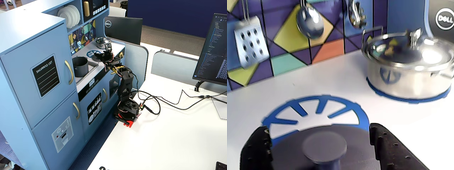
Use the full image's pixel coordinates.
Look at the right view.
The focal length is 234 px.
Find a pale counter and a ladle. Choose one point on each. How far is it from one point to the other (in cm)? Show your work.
Pale counter: at (333, 77), depth ≈ 29.1 cm
Ladle: at (310, 23), depth ≈ 27.1 cm
Gap across the image ≈ 6.9 cm
Depth gap = 29.1 - 27.1 = 2.0 cm
Distance = √(gap across the image² + depth gap²) = √(6.9² + 2.0²) = 7.2 cm
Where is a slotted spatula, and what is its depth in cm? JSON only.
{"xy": [248, 40], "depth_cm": 25.3}
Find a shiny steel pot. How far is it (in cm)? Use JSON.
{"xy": [409, 68], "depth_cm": 21.8}
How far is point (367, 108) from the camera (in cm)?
22.7
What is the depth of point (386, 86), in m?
0.24
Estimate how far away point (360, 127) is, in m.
0.20
